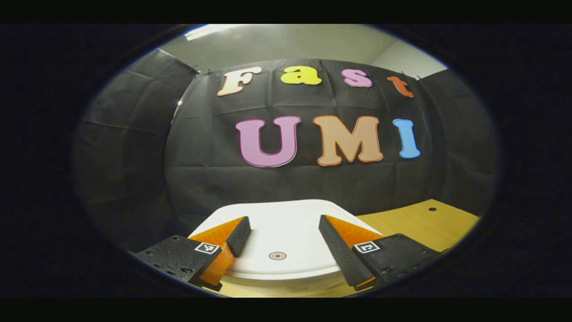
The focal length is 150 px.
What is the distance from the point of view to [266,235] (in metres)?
0.136

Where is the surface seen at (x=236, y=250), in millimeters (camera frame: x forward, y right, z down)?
(92, -42, 84)

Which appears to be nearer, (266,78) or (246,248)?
(246,248)

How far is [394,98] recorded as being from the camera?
0.572 metres

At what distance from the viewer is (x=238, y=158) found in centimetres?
64.4

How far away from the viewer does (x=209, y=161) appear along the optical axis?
64.0 cm

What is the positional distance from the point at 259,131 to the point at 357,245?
636 millimetres

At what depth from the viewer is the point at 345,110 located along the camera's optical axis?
611mm

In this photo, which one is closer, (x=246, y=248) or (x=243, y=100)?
(x=246, y=248)

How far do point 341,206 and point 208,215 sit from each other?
2.258 ft

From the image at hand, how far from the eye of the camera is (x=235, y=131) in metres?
0.647

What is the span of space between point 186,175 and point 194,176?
55 millimetres

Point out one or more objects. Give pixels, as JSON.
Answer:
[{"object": "white bin lid", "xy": [286, 223]}]

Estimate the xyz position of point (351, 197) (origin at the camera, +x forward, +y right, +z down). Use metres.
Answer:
(0.616, 0.317, 0.194)

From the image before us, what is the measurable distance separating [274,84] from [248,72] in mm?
252

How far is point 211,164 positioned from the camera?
63.9 cm

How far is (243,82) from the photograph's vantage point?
0.696 metres
